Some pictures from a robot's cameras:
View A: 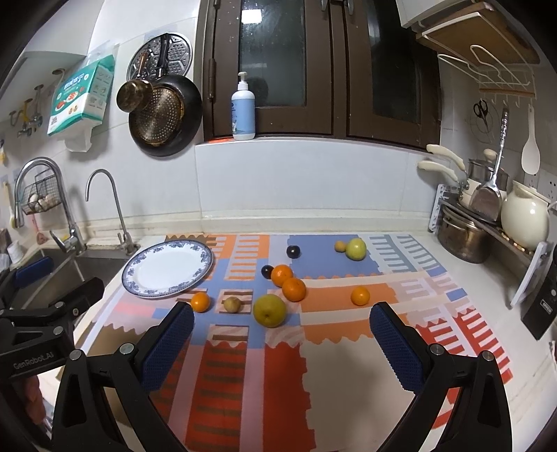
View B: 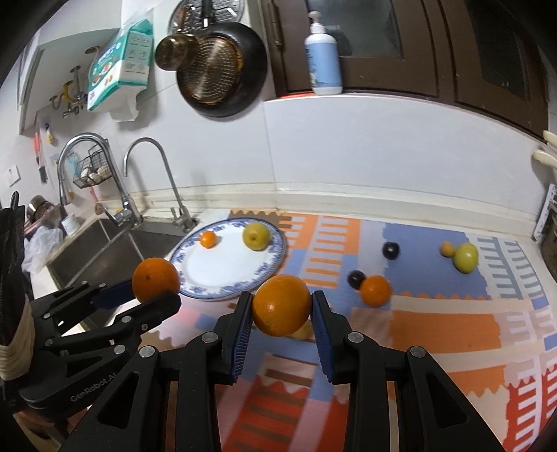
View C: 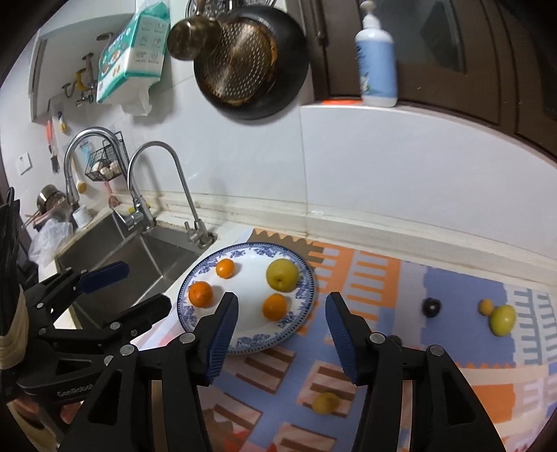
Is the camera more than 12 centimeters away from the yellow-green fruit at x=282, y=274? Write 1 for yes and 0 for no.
1

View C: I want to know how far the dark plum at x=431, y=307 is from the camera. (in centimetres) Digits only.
24

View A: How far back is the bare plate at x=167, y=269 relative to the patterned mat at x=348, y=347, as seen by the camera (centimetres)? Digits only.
16

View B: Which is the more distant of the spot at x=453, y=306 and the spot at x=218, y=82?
spot at x=218, y=82

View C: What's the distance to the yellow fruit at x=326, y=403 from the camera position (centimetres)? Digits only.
17

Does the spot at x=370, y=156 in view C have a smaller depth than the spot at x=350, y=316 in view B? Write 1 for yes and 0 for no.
0

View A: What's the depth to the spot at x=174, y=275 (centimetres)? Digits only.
41

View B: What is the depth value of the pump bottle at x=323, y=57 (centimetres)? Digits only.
28

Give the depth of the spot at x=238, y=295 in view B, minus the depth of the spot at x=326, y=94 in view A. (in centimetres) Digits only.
-19

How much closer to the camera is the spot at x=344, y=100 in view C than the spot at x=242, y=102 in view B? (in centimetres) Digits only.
6

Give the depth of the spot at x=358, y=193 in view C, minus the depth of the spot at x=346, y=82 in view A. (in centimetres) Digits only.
-12

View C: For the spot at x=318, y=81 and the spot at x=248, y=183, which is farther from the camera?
spot at x=248, y=183

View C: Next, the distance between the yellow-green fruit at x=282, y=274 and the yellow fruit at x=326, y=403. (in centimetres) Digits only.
18

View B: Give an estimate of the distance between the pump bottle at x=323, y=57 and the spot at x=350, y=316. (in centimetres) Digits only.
43

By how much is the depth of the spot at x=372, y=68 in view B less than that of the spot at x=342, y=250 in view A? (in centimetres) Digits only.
18

